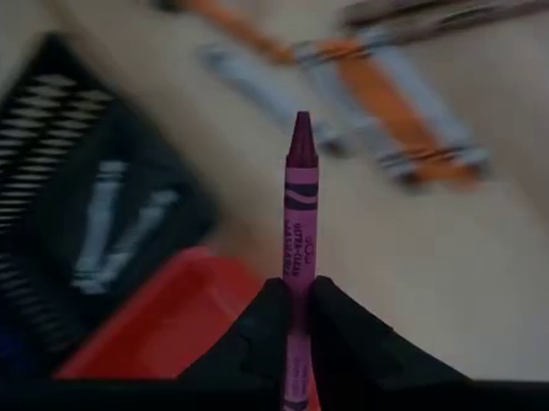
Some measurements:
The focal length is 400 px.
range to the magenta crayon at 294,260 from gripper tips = 17 mm
